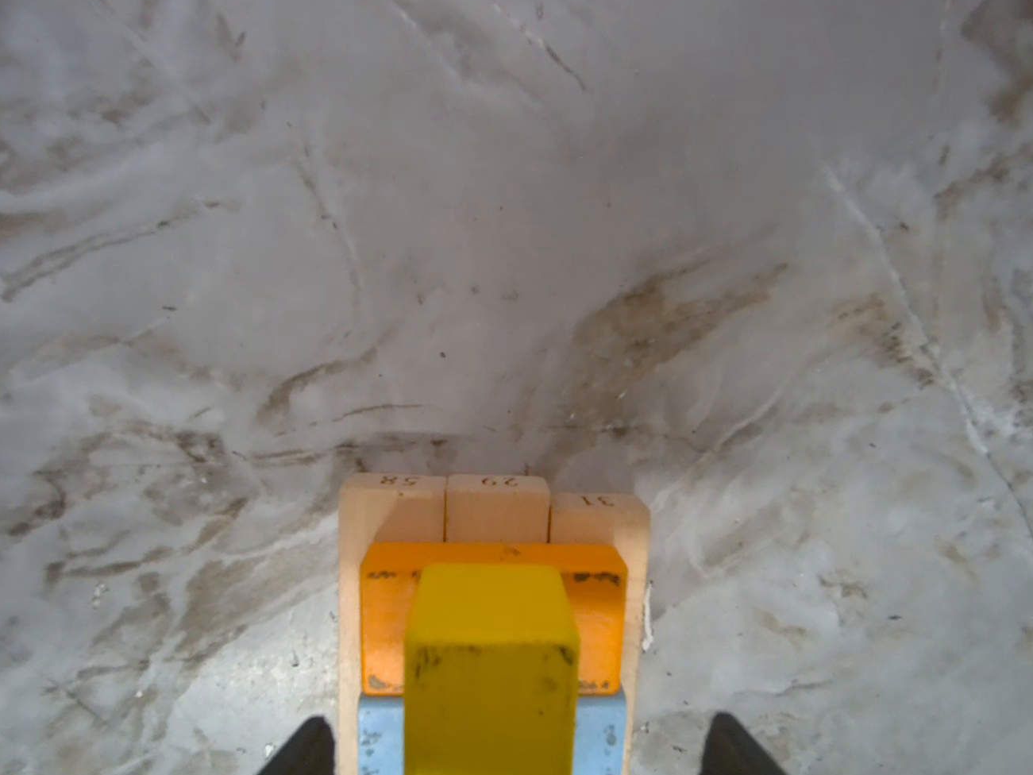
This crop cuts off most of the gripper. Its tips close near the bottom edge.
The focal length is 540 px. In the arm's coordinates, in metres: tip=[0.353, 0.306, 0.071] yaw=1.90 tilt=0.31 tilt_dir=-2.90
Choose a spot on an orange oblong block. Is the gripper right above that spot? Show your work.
Orange oblong block: pixel (592, 568)
Where the gripper would land: (514, 748)
Error right in the picture ~ 0.018 m
Error up in the picture ~ 0.021 m
Picture right, in the arm's axes = (cos(yaw), sin(yaw)) = (cos(1.90), sin(1.90)) = (-0.323, 0.946)
Picture up, in the arm's axes = (-sin(yaw), cos(yaw)) = (-0.946, -0.323)
Move = error right * picture right + error up * picture up = 0.018 * (-0.323, 0.946) + 0.021 * (-0.946, -0.323) = (-0.026, 0.010) m
Goal = tip + move = (0.353, 0.306) + (-0.026, 0.010) = (0.327, 0.316) m
Length of the move = sqrt((-0.026)**2 + 0.010**2) = 0.028 m
Lined up (within 0.02 m)? 0.028 >= 0.02, so no
